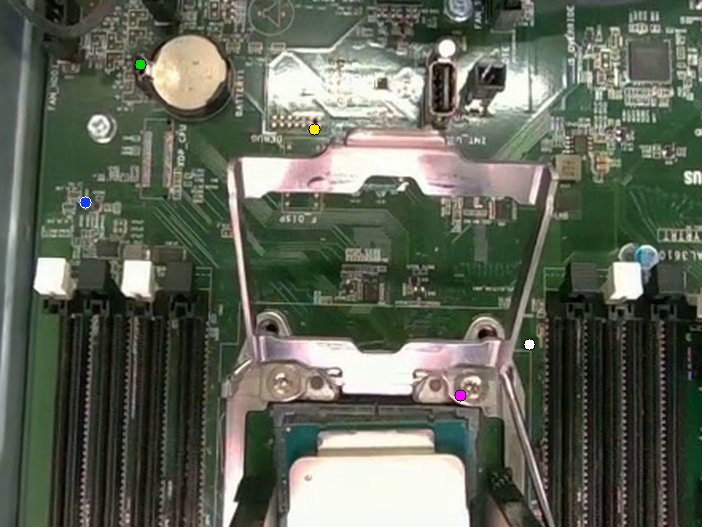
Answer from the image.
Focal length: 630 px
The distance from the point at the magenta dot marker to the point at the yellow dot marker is 7.8 centimetres.
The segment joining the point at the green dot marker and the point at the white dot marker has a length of 12.3 centimetres.
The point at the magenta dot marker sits 15.6 centimetres from the camera.
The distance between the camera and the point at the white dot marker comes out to 16.4 centimetres.
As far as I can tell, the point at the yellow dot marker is 16.7 centimetres from the camera.
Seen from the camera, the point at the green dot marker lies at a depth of 15.9 centimetres.
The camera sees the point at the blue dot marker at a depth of 16.5 centimetres.
